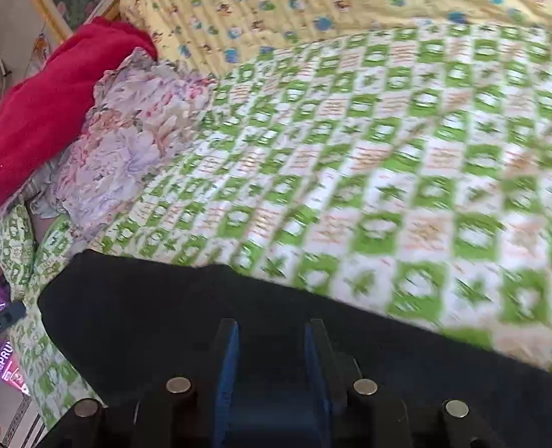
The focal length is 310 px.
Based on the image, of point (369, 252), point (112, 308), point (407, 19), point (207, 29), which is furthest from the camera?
point (207, 29)

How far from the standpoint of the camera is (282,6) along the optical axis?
0.454 meters

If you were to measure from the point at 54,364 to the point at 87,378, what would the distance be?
126mm

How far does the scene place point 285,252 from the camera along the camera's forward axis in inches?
10.77

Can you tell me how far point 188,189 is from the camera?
432 mm

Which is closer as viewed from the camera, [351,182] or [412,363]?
[412,363]

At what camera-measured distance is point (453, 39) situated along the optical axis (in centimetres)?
31.7

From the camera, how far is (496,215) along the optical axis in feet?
0.658

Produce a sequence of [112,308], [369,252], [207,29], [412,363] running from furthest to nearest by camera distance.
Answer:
1. [207,29]
2. [112,308]
3. [369,252]
4. [412,363]

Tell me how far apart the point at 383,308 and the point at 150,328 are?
190 mm

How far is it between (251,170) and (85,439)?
0.365m

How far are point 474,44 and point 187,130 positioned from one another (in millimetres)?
517

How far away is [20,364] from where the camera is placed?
1.174 ft

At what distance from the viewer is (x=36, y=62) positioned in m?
1.253

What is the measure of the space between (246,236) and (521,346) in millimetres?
261

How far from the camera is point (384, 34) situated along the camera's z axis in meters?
0.384

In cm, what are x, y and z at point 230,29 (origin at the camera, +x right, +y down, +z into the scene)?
(-8.8, -39.0, 52.2)

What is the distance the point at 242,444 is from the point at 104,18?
3.277 feet

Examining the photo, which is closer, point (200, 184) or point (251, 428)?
point (251, 428)

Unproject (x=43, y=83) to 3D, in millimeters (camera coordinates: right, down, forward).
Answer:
(-512, -328, 489)

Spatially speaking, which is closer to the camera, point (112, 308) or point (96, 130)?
point (112, 308)

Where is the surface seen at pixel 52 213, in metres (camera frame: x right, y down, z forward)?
(-0.508, -0.035, 0.570)

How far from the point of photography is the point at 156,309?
252 millimetres
